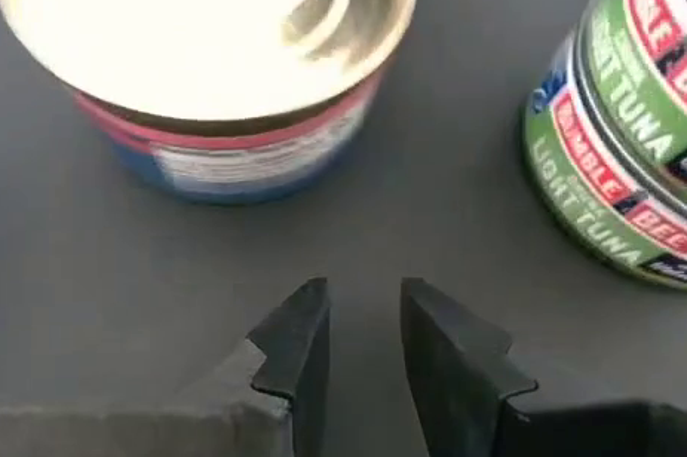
Down or up: in the picture, where is the gold-topped tin located at (205, 40) compared with the green-labelled tuna tin located at (665, 146)? up
Which way, left or right, should the gold-topped tin located at (205, 40) be dragged across the image to reach the green-labelled tuna tin located at (665, 146)? right
